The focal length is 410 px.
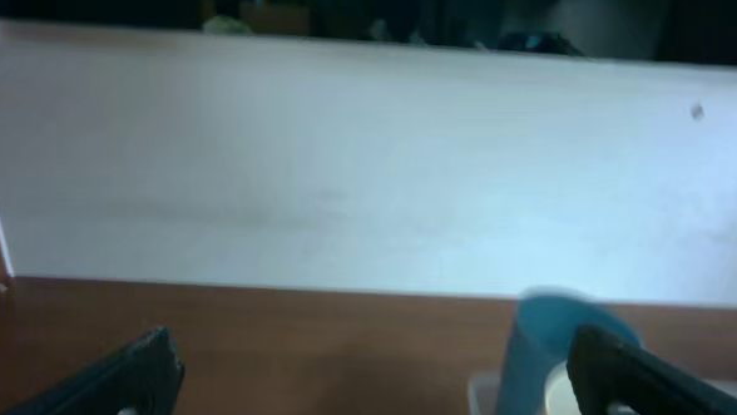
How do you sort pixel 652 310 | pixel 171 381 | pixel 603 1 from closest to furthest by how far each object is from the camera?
pixel 171 381
pixel 603 1
pixel 652 310

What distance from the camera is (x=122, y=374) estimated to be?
0.247ft

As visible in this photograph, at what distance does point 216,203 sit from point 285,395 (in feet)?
1.01

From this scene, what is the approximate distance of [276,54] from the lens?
554 millimetres

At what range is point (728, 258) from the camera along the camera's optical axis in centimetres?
67.2

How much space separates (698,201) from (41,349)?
97.0 centimetres

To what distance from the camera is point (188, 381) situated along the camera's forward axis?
0.48 m

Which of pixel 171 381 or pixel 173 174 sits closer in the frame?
pixel 171 381

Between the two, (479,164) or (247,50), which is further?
(479,164)

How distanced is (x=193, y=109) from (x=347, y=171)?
235 millimetres

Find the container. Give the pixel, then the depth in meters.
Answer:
(483, 400), 0.362 meters

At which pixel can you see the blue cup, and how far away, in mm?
[537, 351], 289 mm

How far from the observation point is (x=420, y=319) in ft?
2.03

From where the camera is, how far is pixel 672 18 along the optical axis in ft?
1.79

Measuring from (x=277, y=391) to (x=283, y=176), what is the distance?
0.30 meters

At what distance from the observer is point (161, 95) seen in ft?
1.88

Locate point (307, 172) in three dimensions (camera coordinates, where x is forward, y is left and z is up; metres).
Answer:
(0.615, 0.091, 0.053)

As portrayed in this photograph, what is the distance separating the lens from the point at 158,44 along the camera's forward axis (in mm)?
548

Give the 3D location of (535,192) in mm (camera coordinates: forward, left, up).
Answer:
(628, -261, 24)

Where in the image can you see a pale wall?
[377,191]
